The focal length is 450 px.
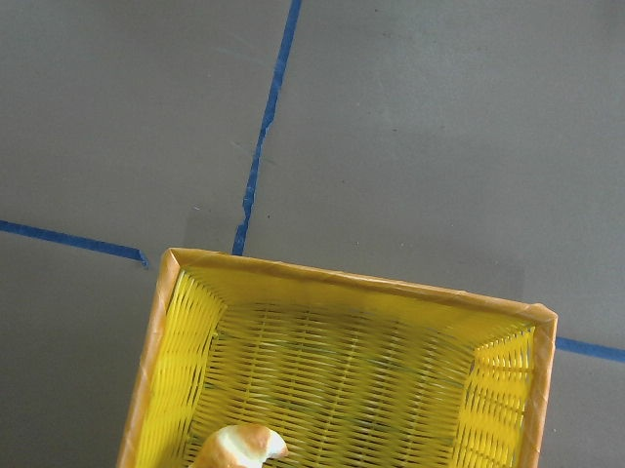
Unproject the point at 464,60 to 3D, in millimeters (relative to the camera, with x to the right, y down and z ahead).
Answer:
(136, -155, 407)

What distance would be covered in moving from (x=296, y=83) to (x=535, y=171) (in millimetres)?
226

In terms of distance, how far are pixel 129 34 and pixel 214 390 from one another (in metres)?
0.34

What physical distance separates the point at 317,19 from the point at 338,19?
1.9cm

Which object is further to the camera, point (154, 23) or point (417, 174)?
point (154, 23)

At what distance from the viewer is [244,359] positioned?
1.239 feet

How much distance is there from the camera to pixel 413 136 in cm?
40.3

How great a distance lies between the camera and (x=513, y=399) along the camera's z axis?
1.061 ft

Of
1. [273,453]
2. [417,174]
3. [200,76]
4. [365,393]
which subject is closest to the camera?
[273,453]

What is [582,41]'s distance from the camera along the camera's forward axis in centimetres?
40.0

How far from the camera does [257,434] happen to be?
0.34 meters

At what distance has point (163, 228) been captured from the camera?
41.2 cm

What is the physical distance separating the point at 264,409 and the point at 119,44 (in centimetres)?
36.7

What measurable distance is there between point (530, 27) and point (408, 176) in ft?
0.58

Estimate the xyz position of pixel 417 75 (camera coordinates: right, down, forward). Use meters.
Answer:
(0.094, -0.143, 0.409)

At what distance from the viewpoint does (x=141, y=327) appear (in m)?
0.40

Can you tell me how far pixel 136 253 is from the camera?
1.348 feet

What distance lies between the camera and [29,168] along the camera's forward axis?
431 mm

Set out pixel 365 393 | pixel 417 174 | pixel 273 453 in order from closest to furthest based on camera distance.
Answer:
pixel 273 453, pixel 365 393, pixel 417 174

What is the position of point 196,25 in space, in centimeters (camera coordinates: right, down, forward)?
(-11.3, -19.9, 43.5)

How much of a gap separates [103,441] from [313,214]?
27.0cm

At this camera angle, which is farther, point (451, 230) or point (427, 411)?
point (451, 230)
